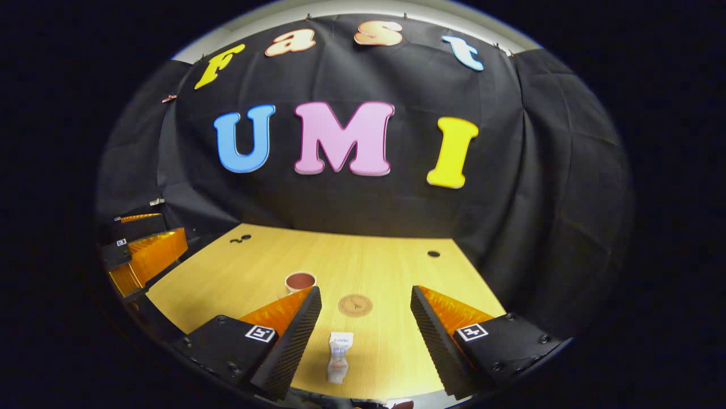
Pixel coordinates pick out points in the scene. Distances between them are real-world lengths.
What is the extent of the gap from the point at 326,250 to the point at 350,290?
258mm

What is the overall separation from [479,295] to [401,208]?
1.548 feet

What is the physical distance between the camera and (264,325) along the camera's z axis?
0.076 meters

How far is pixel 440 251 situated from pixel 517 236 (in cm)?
41.8

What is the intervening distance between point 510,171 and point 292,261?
99.3cm

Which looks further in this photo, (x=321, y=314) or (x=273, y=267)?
(x=273, y=267)

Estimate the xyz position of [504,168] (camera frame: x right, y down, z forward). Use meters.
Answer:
(0.614, -0.204, 0.596)

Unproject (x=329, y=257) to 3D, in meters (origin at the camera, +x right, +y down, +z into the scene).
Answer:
(-0.121, 0.197, 0.637)

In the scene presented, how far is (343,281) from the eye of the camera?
508 mm

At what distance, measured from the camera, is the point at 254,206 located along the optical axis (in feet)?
2.476

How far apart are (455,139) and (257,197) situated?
87.7 cm

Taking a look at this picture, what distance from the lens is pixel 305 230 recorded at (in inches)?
31.91

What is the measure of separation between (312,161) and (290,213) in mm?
287

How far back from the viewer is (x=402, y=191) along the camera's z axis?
68.3 centimetres

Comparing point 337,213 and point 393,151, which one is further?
point 337,213

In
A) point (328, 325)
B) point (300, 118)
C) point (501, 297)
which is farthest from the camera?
point (501, 297)

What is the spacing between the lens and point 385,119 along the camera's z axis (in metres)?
0.564

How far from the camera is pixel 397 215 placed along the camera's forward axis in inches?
28.86

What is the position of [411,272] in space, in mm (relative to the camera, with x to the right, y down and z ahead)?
(159, 232, 552)

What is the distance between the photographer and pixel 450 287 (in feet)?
1.510

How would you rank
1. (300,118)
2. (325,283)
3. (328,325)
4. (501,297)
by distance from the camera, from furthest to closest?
(501,297)
(300,118)
(325,283)
(328,325)

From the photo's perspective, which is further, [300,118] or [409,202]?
[409,202]

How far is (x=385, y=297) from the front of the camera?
0.440m
